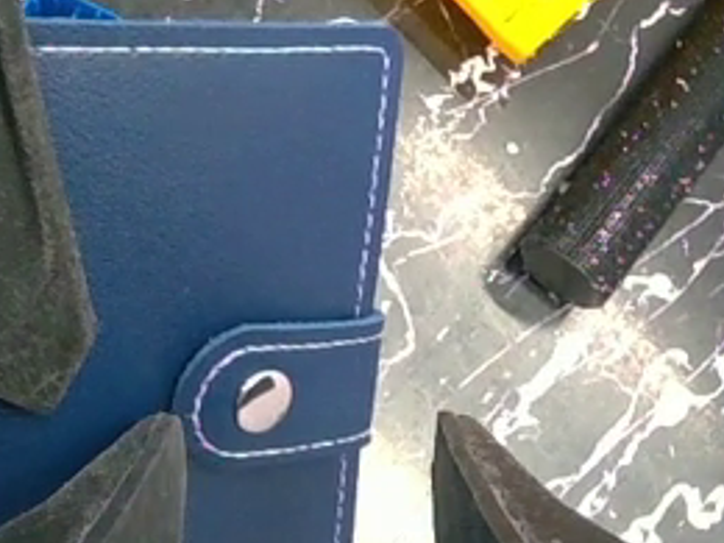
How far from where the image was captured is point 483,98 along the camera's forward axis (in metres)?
0.454

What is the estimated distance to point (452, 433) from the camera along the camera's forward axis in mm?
141

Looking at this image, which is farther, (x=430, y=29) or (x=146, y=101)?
(x=430, y=29)

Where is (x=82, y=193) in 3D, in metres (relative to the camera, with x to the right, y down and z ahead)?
(-0.034, -0.009, 0.131)

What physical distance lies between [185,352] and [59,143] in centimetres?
3.4

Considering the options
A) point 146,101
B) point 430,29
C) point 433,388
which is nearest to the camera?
point 146,101

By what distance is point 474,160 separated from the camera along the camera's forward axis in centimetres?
44.7

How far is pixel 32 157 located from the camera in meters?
0.117

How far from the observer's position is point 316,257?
0.511 feet

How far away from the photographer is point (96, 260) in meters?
0.134

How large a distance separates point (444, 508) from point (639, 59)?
37.0 centimetres

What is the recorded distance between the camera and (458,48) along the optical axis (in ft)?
1.496

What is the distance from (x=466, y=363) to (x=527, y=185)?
0.259ft

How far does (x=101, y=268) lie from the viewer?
0.135 metres

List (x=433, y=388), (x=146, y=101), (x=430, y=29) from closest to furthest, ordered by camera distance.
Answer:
(x=146, y=101), (x=433, y=388), (x=430, y=29)

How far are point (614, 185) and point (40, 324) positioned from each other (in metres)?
0.326

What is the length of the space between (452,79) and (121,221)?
0.333 meters

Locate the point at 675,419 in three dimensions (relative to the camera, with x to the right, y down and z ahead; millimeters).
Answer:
(126, 60, 443)

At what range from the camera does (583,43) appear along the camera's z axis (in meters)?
0.470

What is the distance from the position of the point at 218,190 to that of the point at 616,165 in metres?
0.308

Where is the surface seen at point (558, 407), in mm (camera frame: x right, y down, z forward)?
(77, 54, 433)
